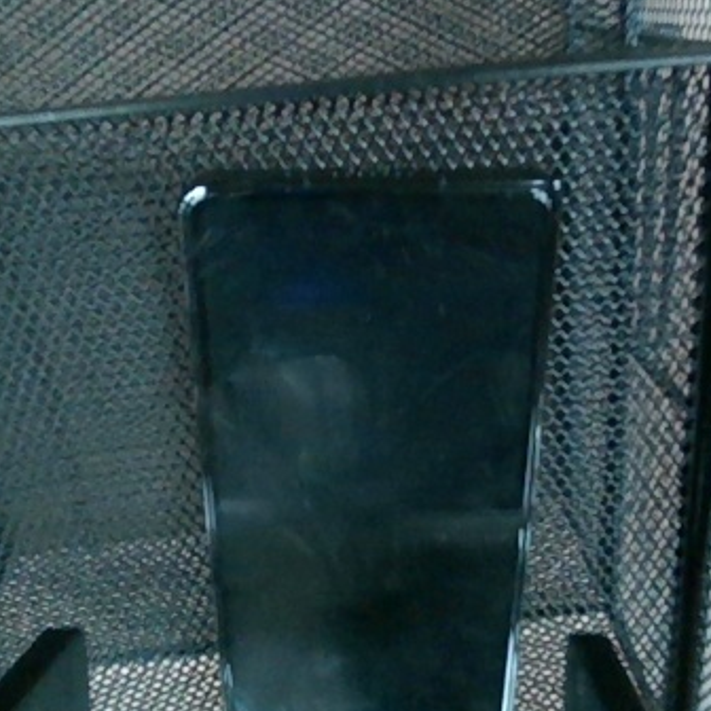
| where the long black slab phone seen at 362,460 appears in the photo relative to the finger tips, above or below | above |
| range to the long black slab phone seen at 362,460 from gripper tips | 4 centimeters |
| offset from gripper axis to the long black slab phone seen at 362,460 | 1 centimeter to the right and 4 centimeters up |
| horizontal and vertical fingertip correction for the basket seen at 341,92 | 0 centimeters to the right and 10 centimeters up |
